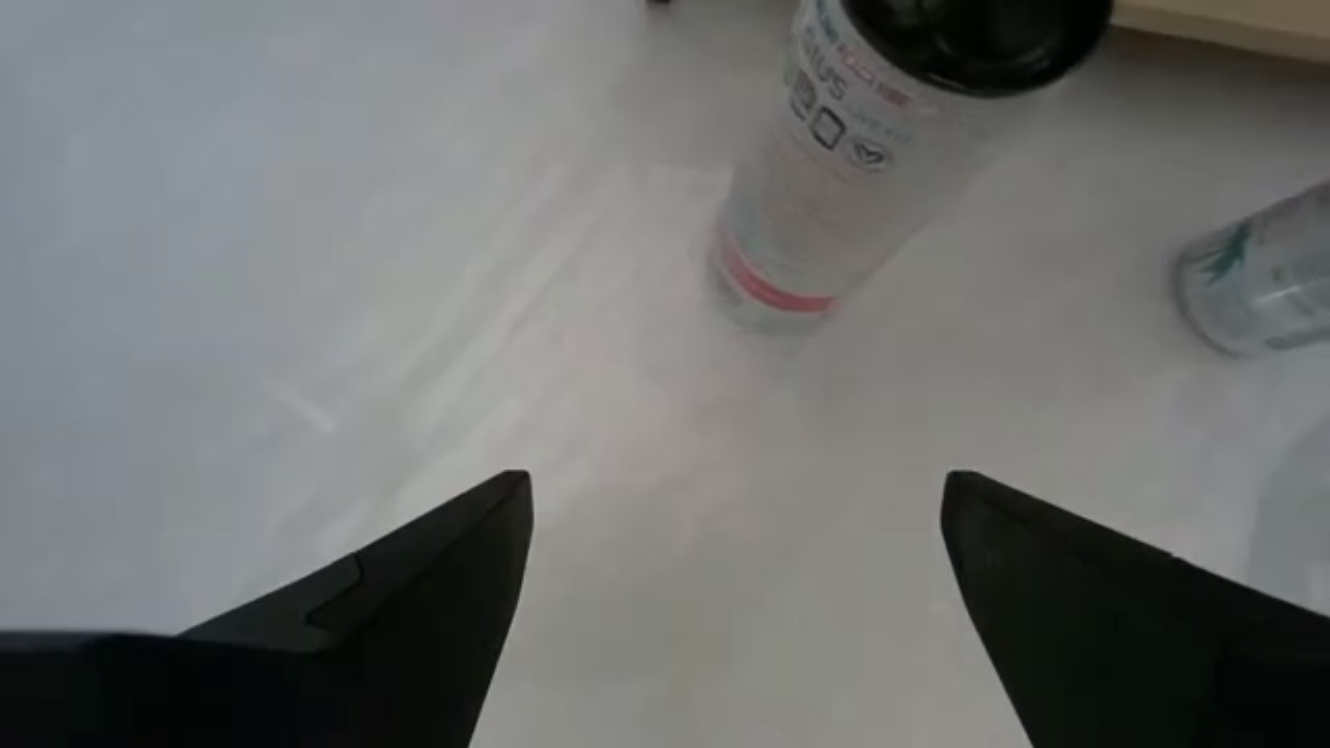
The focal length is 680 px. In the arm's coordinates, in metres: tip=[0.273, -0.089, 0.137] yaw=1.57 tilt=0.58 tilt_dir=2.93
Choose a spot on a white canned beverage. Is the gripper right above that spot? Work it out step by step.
White canned beverage: pixel (1254, 271)
Spot straight below the gripper: (647, 517)
Offset right in the picture ≈ 0.222 m
Offset up in the picture ≈ 0.088 m
Picture right, in the arm's axes = (cos(yaw), sin(yaw)) = (cos(1.57), sin(1.57)) = (0.001, 1.000)
Picture up, in the arm's axes = (-sin(yaw), cos(yaw)) = (-1.000, 0.001)
Move = offset right × picture right + offset up × picture up = 0.222 × (0.001, 1.000) + 0.088 × (-1.000, 0.001) = (-0.088, 0.222) m
New position = tip + move = (0.273, -0.089) + (-0.088, 0.222) = (0.185, 0.133) m
Distance to move = √((-0.088)² + 0.222²) = 0.239 m
Lined up (within 0.02 m)? 0.239 ≥ 0.02, so no
